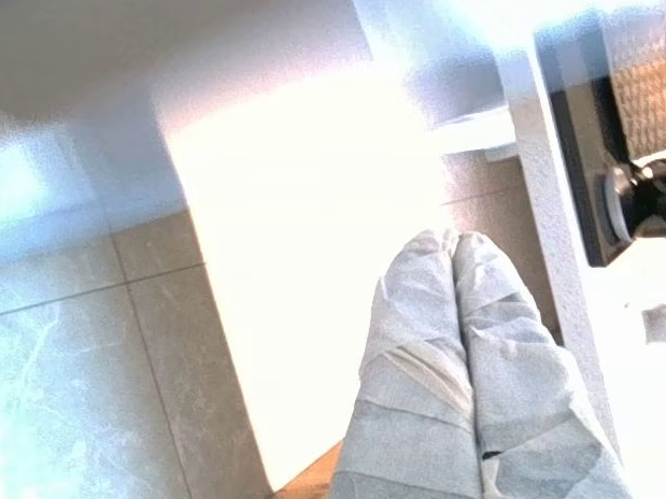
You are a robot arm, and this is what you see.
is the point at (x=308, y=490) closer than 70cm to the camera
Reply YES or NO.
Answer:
NO.
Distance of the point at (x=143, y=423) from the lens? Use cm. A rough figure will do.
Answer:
124cm.
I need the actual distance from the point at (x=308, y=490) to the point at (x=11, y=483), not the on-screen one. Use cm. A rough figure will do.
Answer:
62cm.
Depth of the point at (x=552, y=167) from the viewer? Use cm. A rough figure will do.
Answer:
65cm.
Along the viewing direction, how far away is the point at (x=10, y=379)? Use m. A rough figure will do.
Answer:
1.08m.
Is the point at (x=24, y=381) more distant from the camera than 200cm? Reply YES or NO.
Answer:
NO.
